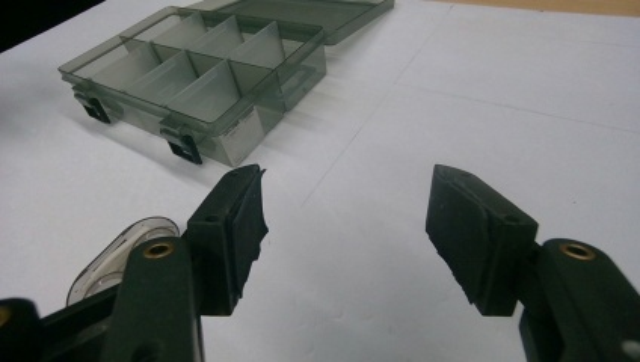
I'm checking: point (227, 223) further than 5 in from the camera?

no

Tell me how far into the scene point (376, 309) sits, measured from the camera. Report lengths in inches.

Estimated at 6.1 in.

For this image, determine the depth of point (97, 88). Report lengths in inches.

Estimated at 10.0 in.

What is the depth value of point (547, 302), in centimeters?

Depth: 6.3 cm.

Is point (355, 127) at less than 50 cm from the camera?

yes

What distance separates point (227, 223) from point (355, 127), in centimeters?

Roughly 17.8 cm in a straight line.

